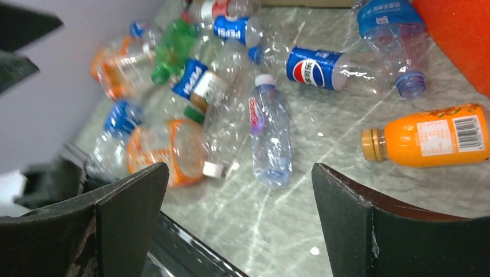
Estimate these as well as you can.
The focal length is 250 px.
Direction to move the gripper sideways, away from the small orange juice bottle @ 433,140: left.
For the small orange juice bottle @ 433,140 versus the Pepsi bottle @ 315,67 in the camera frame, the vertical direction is down.
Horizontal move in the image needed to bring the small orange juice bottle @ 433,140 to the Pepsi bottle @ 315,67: left.
